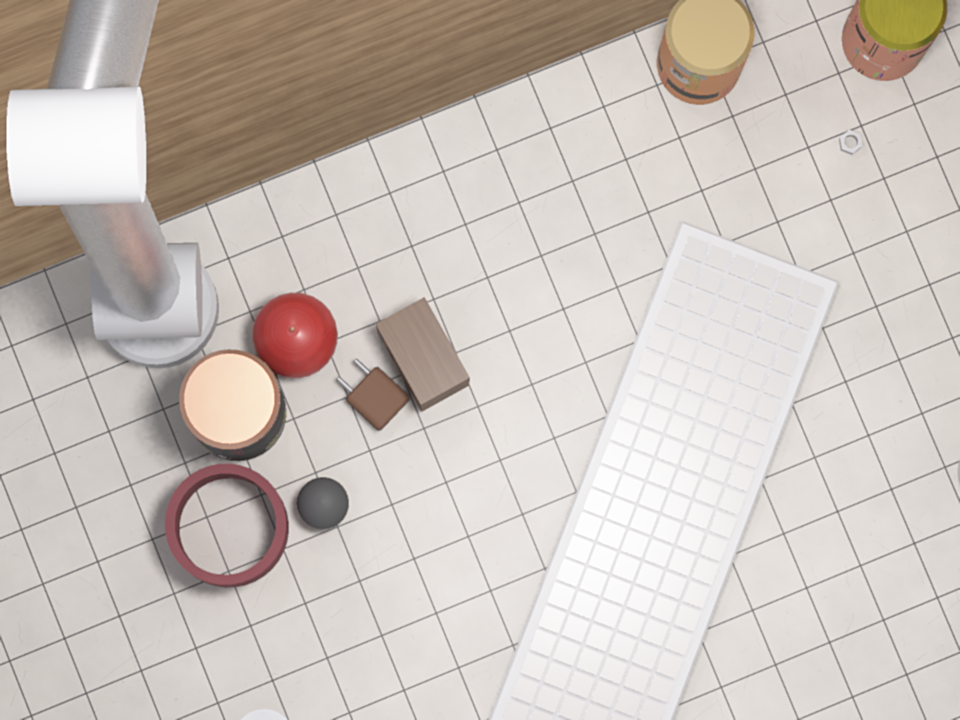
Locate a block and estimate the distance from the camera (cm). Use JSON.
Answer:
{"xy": [423, 354], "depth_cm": 256.1}

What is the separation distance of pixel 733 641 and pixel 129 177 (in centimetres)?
76.8

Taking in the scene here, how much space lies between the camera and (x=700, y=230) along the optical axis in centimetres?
261.7

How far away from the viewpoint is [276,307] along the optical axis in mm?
2567

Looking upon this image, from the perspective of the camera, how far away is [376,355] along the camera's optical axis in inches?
103.05

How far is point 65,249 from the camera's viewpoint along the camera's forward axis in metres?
3.514

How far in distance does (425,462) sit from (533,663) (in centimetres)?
17.5

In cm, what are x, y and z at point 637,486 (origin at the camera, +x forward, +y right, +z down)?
(259.0, 12.0, 9.6)

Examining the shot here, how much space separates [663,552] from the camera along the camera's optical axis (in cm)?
258.5

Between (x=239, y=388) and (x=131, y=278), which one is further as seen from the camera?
(x=239, y=388)

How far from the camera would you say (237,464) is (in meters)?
2.607

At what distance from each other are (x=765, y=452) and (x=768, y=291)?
0.406 feet

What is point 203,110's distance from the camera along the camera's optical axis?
3.533m

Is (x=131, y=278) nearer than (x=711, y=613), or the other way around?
(x=131, y=278)

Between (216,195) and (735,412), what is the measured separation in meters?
1.057

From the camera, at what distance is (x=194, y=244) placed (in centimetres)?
250.7

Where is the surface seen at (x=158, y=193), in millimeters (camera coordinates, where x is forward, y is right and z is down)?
(3522, -332, -172)
